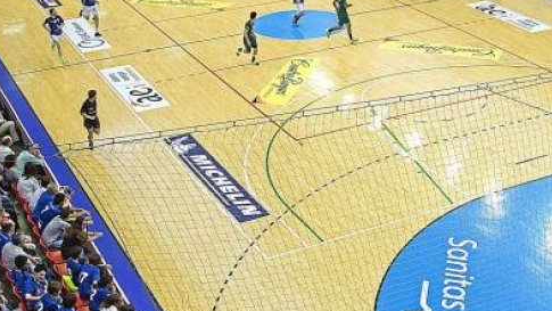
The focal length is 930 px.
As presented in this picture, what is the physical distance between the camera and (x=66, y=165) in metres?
18.7

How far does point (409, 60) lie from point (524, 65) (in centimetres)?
285

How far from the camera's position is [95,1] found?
1007 inches

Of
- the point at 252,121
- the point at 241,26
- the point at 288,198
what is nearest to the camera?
the point at 288,198

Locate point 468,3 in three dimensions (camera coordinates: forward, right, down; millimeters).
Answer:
(27734, 5836, -4592)

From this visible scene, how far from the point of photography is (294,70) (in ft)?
75.2

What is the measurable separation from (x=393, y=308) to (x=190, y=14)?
16.0 meters

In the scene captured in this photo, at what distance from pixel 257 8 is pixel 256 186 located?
1176 cm

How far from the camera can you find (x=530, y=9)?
27.0m

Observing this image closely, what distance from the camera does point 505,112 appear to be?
65.4ft

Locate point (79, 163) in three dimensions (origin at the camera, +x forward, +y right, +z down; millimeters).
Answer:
(18735, -3775, 127)

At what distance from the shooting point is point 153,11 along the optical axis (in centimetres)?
2806

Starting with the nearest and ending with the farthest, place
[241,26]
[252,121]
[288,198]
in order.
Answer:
[288,198]
[252,121]
[241,26]

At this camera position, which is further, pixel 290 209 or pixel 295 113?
pixel 295 113

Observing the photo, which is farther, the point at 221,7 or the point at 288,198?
the point at 221,7

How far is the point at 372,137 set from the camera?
19.1 metres

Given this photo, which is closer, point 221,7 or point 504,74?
point 504,74

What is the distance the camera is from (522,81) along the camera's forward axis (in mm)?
21552

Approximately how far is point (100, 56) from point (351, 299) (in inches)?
498

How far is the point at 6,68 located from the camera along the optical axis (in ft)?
78.0

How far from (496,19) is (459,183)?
10.5 m

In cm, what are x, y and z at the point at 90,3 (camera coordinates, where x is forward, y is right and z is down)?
(2511, -485, -402)

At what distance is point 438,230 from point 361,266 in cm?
168
